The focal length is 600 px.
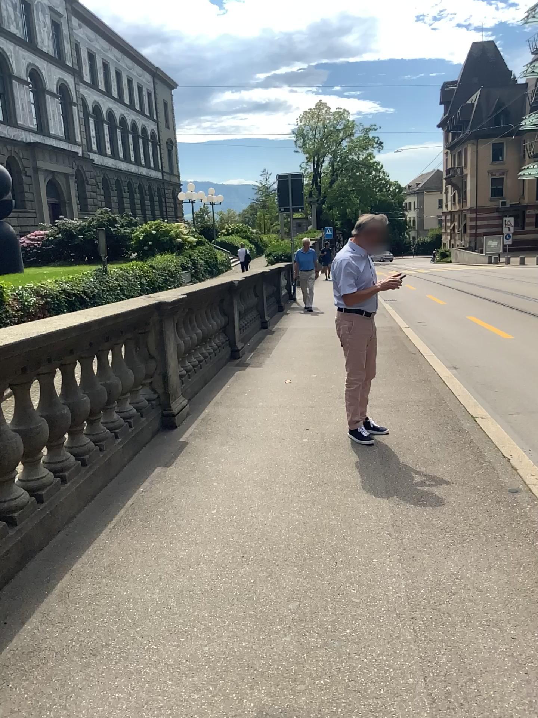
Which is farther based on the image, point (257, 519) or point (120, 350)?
point (120, 350)

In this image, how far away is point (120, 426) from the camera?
410 cm

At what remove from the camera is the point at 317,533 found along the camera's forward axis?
3.03 meters

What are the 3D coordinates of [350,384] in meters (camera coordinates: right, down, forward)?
(0.62, 0.25, 4.49)

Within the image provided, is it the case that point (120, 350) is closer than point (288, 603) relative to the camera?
No

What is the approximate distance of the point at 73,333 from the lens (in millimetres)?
3266

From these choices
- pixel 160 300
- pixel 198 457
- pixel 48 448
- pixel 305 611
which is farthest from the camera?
pixel 160 300

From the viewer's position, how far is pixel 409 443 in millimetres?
4309

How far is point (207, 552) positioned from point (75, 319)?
1.43 metres

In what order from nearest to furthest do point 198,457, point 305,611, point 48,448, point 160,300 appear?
point 305,611 → point 48,448 → point 198,457 → point 160,300

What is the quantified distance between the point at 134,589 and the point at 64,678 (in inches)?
21.2

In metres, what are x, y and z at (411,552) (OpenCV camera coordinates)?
(0.68, 0.95, 2.82)

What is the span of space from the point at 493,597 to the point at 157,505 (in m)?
1.80

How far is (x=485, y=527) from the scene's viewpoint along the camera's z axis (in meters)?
3.06

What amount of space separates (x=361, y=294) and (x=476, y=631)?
251 cm

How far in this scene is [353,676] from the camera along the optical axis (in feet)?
6.70

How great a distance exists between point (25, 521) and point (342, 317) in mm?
2534

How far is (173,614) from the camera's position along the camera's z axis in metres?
2.36

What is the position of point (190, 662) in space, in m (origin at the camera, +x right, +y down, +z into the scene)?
(-0.27, 1.09, 2.09)

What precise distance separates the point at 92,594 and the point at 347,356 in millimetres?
2532

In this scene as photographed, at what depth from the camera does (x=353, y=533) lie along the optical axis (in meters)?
3.03

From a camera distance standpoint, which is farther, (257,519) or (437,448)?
(437,448)

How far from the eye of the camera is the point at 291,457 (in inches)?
160
